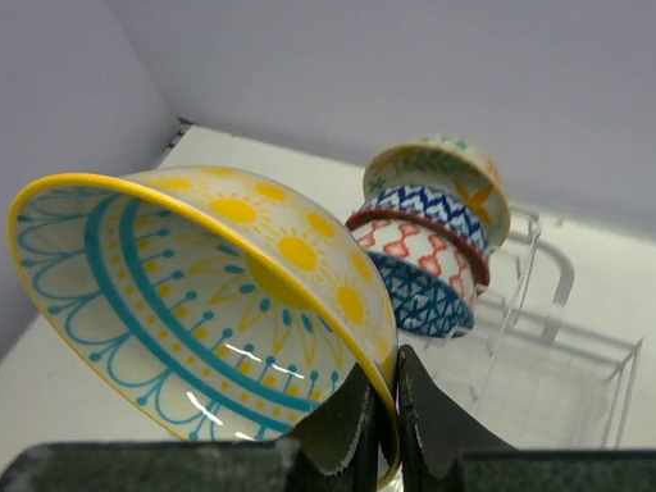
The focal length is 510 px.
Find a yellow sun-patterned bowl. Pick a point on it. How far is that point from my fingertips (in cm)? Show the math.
Where the fingertips would meet: at (391, 345), depth ≈ 14.9 cm
Yellow sun-patterned bowl: at (222, 301), depth ≈ 18.6 cm
Forward = object depth - fingertip depth = 18.6 - 14.9 = 3.7 cm
Right of the fingertips ≈ -6.3 cm
Down from the fingertips ≈ -1.2 cm
Straight-line distance = √(forward² + right² + down²) = √(3.7² + (-6.3)² + (-1.2)²) = 7.4 cm
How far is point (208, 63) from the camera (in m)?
0.768
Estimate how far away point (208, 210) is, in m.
0.106
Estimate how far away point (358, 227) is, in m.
0.356
